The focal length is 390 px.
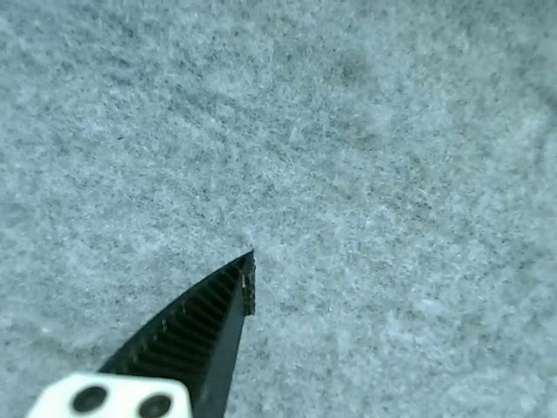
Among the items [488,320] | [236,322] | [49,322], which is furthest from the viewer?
[488,320]

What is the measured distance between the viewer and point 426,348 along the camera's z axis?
6.05 inches

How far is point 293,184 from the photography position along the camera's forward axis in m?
0.14

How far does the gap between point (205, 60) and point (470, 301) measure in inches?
5.15

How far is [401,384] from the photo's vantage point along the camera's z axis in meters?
0.15

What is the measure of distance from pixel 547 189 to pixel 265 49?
117mm

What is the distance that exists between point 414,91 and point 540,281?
0.09m

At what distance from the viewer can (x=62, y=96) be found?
12.2 cm

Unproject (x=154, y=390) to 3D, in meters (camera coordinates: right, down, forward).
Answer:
(-0.023, 0.033, 0.072)

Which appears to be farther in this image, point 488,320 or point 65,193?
point 488,320

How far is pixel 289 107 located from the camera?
13.1 cm

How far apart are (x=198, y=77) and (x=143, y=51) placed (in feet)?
0.06

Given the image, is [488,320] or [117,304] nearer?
[117,304]

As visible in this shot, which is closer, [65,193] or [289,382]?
[65,193]

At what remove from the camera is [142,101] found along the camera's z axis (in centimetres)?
12.5

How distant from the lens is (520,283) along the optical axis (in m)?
0.15

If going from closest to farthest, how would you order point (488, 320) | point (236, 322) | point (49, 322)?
point (236, 322)
point (49, 322)
point (488, 320)

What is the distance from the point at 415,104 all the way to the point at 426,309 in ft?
0.25

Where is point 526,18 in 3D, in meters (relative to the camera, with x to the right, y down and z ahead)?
(0.087, -0.067, 0.138)

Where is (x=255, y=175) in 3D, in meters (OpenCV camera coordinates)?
(-0.008, -0.012, 0.133)

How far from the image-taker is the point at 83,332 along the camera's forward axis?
134 millimetres

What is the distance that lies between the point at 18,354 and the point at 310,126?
0.410 feet

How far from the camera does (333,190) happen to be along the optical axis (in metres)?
0.14
